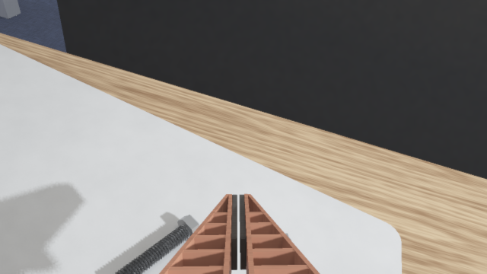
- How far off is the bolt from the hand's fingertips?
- 104 millimeters
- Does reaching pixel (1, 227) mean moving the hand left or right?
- left
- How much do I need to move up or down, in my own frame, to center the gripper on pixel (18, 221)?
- down: 51 millimeters
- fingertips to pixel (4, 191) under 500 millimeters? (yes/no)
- yes
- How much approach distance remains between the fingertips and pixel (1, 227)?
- 65 millimeters
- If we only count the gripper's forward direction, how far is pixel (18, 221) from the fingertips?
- 72 millimeters
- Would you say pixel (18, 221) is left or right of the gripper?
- left
